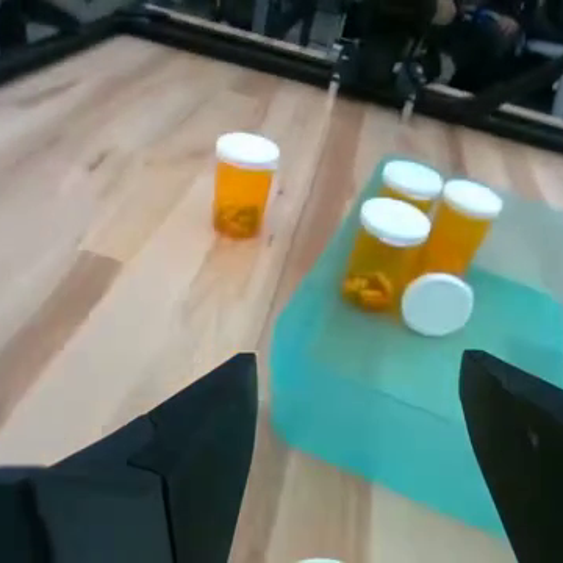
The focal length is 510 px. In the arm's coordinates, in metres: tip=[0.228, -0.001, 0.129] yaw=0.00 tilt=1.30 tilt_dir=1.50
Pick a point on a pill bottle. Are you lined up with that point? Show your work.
Pill bottle: at (246, 150)
Going straight down, the gripper lands: below the picture
Gap right in the picture ~ -0.048 m
Gap up in the picture ~ 0.267 m
Picture right, in the arm's axes = (cos(yaw), sin(yaw)) = (cos(0.00), sin(0.00)) = (1.000, 0.000)
Picture up, in the arm's axes = (-sin(yaw), cos(yaw)) = (0.000, 1.000)
Move = gap right * picture right + gap up * picture up = -0.048 * (1.000, 0.000) + 0.267 * (0.000, 1.000) = (-0.048, 0.267) m
Target = tip + move = (0.228, -0.001) + (-0.048, 0.267) = (0.180, 0.266) m
Distance to move = sqrt((-0.048)**2 + 0.267**2) = 0.271 m
Lined up (within 0.02 m)? 0.271 >= 0.02, so no
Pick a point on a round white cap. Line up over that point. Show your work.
Round white cap: at (437, 299)
Going straight down, the gripper lands: below the picture
Gap right in the picture ~ 0.092 m
Gap up in the picture ~ 0.183 m
Picture right, in the arm's axes = (cos(yaw), sin(yaw)) = (cos(0.00), sin(0.00)) = (1.000, 0.000)
Picture up, in the arm's axes = (-sin(yaw), cos(yaw)) = (0.000, 1.000)
Move = gap right * picture right + gap up * picture up = 0.092 * (1.000, 0.000) + 0.183 * (0.000, 1.000) = (0.092, 0.183) m
Target = tip + move = (0.228, -0.001) + (0.092, 0.183) = (0.320, 0.182) m
Distance to move = sqrt(0.092**2 + 0.183**2) = 0.205 m
Lined up before moving (within 0.02 m)? 0.205 >= 0.02, so no
